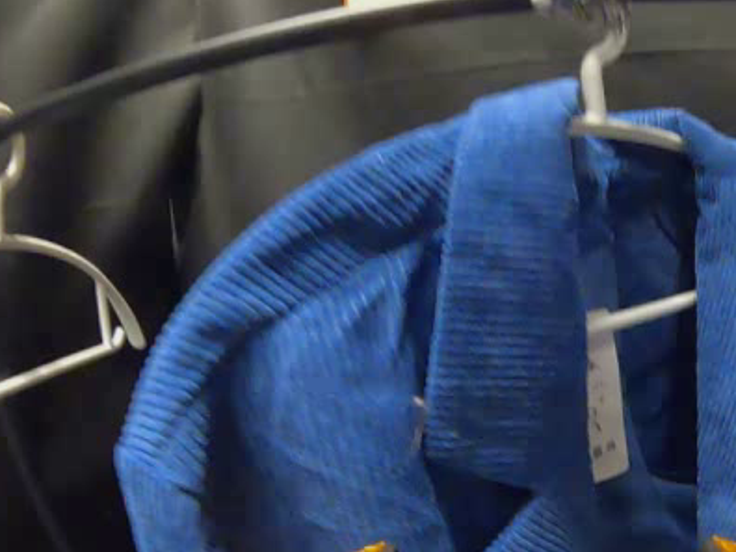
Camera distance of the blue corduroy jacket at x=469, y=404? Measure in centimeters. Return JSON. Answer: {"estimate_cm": 16.1}
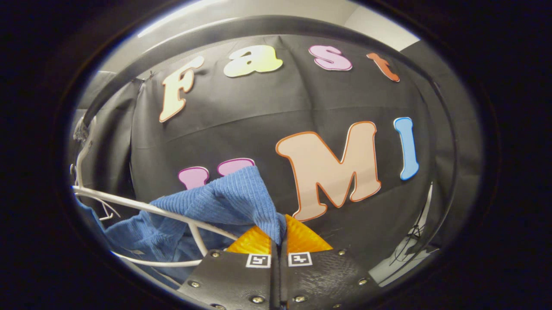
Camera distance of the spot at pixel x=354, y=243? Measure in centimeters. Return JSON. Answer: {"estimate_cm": 38.6}
